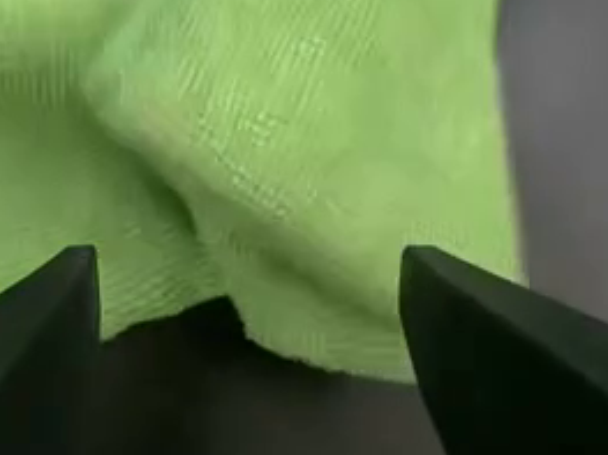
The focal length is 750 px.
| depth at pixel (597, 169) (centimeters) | 22.8 |
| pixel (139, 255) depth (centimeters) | 15.5 |
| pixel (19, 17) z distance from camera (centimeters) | 13.9 |
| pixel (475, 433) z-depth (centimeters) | 9.2 |
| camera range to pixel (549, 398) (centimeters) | 7.8 |
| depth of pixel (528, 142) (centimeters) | 22.0 |
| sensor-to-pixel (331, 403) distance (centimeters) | 17.0 |
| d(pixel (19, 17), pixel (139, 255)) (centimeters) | 5.5 |
